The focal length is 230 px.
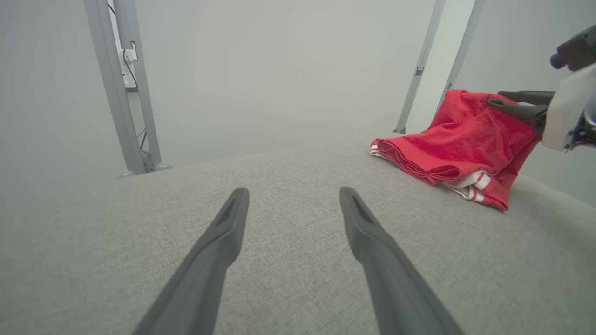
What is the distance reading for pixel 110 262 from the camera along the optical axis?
0.497ft

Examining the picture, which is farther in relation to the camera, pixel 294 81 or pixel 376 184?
pixel 294 81

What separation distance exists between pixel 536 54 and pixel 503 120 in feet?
1.95

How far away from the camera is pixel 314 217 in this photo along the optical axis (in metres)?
0.22

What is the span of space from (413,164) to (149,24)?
0.53 metres

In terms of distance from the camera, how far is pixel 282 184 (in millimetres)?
264

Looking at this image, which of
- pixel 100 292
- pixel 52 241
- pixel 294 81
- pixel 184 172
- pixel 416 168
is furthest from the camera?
pixel 294 81

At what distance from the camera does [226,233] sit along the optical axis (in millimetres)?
75

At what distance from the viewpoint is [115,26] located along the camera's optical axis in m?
0.39

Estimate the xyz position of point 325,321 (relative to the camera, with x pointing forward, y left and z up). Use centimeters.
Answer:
(13.4, -1.6, -8.5)

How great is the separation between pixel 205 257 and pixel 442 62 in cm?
111.0

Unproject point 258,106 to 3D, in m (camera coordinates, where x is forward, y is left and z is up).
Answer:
(0.618, 0.111, 0.195)

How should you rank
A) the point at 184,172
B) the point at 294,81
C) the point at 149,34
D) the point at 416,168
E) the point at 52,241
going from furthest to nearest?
the point at 294,81
the point at 149,34
the point at 416,168
the point at 184,172
the point at 52,241

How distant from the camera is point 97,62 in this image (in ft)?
1.28

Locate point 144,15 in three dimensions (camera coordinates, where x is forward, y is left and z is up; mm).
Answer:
(405, 287, 302)

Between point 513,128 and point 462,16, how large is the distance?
2.501 ft

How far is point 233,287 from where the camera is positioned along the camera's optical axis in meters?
0.15

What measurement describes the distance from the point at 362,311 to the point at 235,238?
0.11 metres

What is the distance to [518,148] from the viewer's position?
0.31 metres

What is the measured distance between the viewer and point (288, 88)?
64.5cm

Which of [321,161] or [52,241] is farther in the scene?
[321,161]

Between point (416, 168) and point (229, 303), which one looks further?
point (416, 168)

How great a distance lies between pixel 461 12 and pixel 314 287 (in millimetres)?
1085
